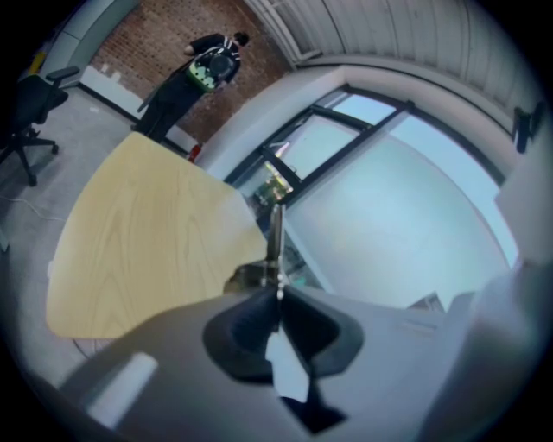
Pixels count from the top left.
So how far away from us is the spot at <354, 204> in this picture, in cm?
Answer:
86.5 cm
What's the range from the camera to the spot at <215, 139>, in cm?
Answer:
183.6 cm
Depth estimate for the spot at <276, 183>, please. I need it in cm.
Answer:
160.0 cm
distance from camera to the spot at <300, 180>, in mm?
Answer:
1055 mm
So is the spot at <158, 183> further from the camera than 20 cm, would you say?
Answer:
yes
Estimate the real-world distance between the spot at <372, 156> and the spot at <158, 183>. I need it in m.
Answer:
1.353 m
